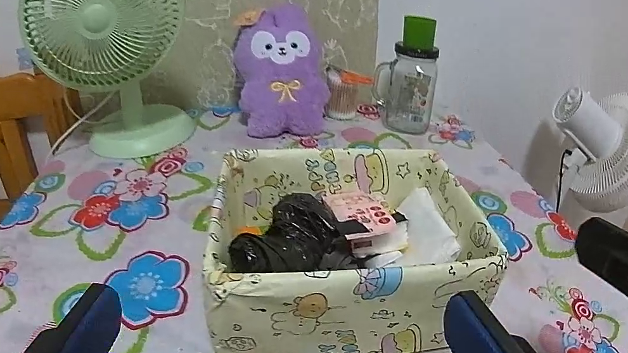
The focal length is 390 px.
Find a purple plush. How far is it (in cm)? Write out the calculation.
Position in the image: (277, 54)
Edges: (242, 77), (320, 67)
Apparent size = √((320 − 242)² + (77 − 67)²) = 79 px
True size ≈ 12.3 cm
Depth = focal length × true size / apparent size = 390 × 12.3 / 79 = 60.7 cm
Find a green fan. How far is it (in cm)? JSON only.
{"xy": [102, 3], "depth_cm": 38.7}
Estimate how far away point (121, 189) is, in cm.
47.0
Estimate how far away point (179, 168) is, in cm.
51.6
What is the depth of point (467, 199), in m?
0.279
